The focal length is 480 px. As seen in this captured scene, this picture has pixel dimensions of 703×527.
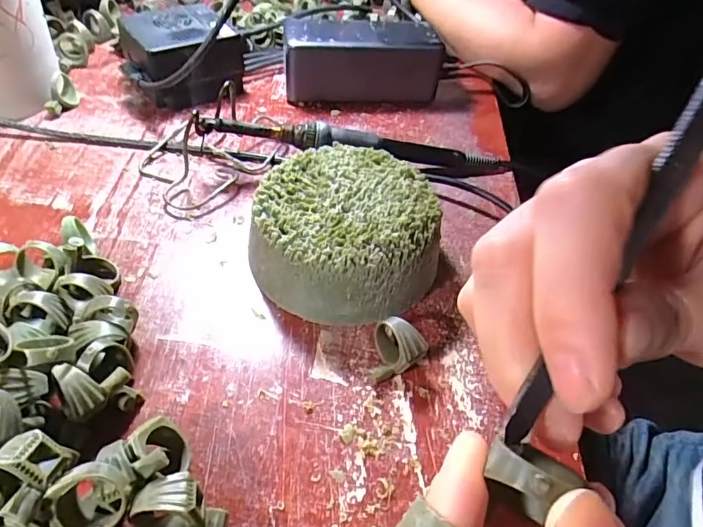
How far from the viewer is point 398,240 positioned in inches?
9.50

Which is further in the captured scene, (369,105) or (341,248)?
(369,105)

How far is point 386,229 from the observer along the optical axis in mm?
242

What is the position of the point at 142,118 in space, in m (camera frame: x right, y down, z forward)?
(-0.165, -0.114, 0.377)

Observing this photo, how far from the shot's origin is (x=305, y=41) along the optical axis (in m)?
0.381

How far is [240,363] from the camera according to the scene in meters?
0.233

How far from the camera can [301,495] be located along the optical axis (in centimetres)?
19.2

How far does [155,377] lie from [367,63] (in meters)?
0.299

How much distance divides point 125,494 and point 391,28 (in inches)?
15.25

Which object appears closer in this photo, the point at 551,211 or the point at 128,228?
the point at 551,211

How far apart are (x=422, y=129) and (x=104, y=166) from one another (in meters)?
0.245

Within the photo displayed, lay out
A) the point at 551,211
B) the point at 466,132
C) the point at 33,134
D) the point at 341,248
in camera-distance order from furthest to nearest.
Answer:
the point at 466,132 → the point at 33,134 → the point at 341,248 → the point at 551,211

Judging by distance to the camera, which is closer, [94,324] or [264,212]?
[94,324]

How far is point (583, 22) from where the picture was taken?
1.352 ft

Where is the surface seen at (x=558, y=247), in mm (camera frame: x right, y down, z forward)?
(42, -3, 99)

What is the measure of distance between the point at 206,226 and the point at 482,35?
313 mm

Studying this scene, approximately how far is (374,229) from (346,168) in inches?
2.03

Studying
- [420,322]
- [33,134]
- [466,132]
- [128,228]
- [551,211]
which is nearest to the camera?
[551,211]

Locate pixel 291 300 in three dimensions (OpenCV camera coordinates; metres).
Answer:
(-0.032, 0.020, 0.251)

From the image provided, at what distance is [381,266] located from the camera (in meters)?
0.236

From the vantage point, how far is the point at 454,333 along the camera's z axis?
25.8cm

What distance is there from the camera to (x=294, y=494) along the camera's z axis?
19.2 cm

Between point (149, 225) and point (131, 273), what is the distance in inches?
1.63
